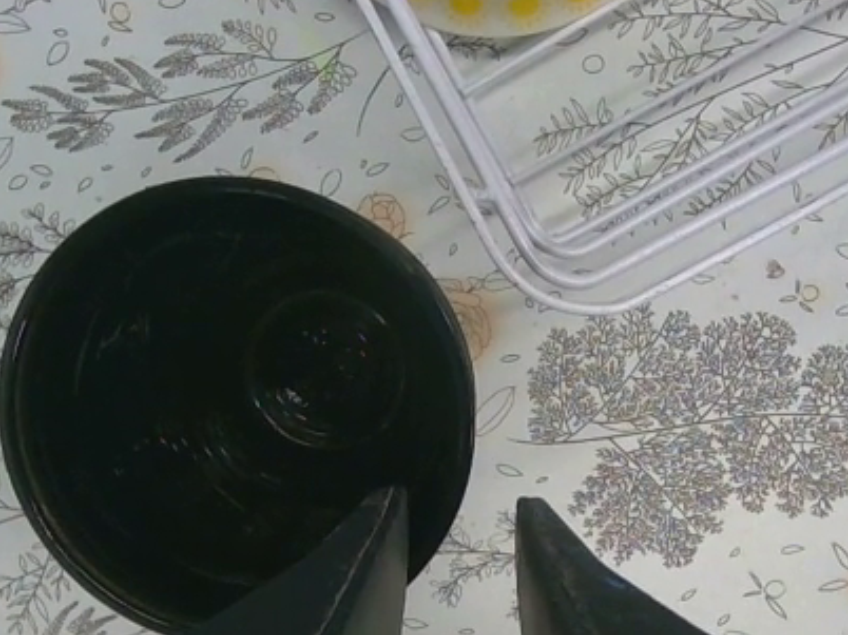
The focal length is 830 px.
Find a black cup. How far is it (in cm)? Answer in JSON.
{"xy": [233, 363], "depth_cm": 22.7}
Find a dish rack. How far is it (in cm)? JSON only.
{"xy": [808, 43], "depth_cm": 25.4}
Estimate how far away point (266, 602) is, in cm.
9.3
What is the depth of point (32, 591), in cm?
28.3
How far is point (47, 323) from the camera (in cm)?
15.8
